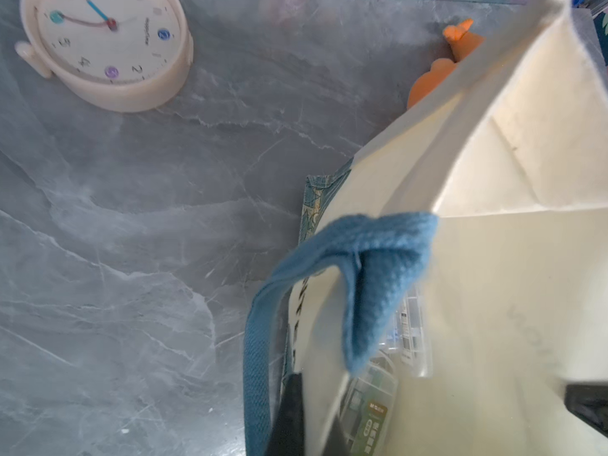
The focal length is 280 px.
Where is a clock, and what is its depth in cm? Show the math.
Location: (105, 39)
Edge pixels: (16, 43), (193, 43)
Apparent size = 193 - 16 = 177 px
Actual size ~ 15.9 cm
Distance from the camera = focal length * actual size / apparent size = 280 * 15.9 / 177 = 25.2 cm
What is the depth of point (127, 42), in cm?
25.2
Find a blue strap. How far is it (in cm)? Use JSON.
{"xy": [380, 270], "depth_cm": 7.7}
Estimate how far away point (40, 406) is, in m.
0.228
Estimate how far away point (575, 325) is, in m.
0.175
